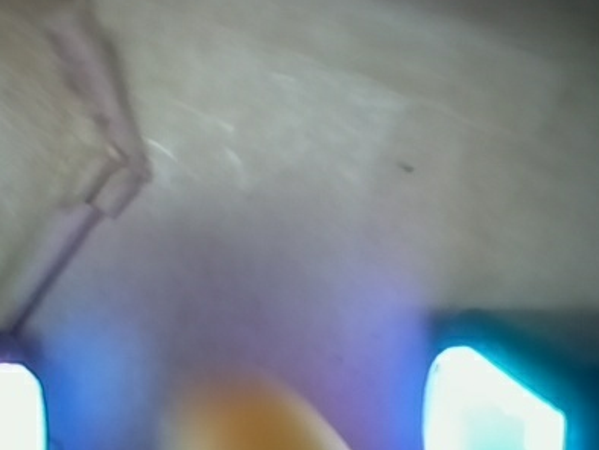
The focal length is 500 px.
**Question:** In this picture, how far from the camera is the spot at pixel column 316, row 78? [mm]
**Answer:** 82 millimeters

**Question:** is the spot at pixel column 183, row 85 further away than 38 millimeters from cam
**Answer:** Yes

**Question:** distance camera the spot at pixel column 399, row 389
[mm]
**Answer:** 84 millimeters

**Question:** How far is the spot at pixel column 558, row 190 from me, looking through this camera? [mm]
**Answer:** 85 millimeters

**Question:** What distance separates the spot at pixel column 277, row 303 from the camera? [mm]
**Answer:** 82 millimeters

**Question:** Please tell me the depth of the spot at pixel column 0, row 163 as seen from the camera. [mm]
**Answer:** 77 millimeters

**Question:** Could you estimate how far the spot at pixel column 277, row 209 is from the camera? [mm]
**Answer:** 82 millimeters

